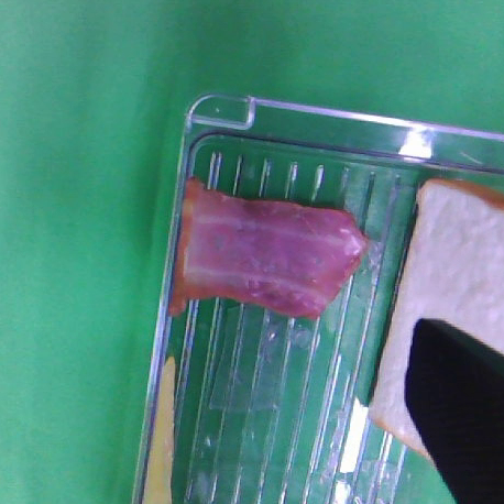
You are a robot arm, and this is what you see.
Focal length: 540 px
Please say if the tray near <274, 429> is on the left or right of the tool.
A) right
B) left

A

How far must I push the gripper forward so the fingertips line up with the tray near <274, 429>?
A) 13.9 cm
B) 9.6 cm
C) 29.2 cm
D) 20.2 cm

B

